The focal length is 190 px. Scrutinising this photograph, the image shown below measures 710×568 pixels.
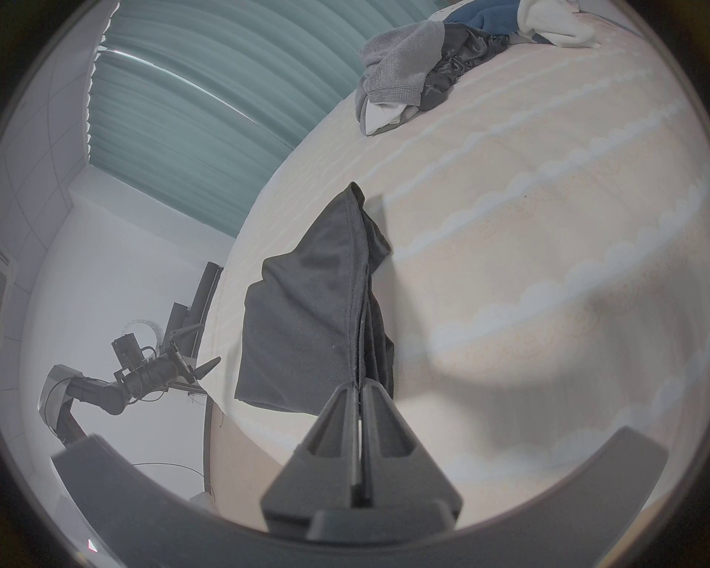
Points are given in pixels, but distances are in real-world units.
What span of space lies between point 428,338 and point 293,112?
174.3cm

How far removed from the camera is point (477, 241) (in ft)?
0.369

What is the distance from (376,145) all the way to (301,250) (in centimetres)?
20.5

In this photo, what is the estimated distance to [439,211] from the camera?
0.468 ft

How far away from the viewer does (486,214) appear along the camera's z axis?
11.3 cm

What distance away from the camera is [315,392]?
0.489 feet

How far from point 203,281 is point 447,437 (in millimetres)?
2707

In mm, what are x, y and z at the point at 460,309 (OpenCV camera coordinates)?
(64, 15, 107)

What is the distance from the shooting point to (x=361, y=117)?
29.7 cm

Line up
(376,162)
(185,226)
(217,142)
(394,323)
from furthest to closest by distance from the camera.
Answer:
(185,226) > (217,142) > (376,162) > (394,323)

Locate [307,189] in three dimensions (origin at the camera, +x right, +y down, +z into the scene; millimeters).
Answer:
(-110, -224, 417)

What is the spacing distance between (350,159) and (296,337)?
309mm

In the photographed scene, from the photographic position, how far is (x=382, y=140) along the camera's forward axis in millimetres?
258

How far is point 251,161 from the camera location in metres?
1.456

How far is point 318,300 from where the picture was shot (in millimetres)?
190

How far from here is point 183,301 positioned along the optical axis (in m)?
1.996

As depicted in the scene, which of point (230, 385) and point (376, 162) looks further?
point (230, 385)

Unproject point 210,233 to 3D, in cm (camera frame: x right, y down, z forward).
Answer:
(-190.5, -67.7, 214.1)

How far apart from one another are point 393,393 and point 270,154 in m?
1.942

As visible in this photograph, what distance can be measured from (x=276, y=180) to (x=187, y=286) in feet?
7.221

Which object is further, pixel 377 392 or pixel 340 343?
pixel 340 343

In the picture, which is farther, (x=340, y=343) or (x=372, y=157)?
(x=372, y=157)

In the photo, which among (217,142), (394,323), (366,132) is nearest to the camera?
(394,323)
